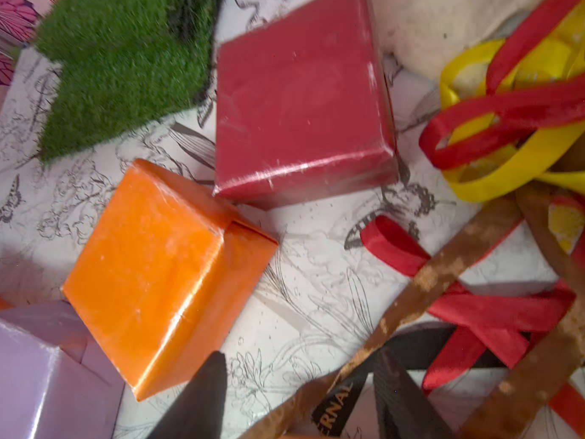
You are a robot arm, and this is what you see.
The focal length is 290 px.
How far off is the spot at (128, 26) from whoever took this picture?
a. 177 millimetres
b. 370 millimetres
b
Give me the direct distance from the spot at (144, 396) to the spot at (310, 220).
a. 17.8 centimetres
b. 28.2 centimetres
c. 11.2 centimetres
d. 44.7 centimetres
a
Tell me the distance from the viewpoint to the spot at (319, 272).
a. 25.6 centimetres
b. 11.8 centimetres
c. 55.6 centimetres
a
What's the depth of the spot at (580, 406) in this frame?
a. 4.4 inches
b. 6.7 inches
b
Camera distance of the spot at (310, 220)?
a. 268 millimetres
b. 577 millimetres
a
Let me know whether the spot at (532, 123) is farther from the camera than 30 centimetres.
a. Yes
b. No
b
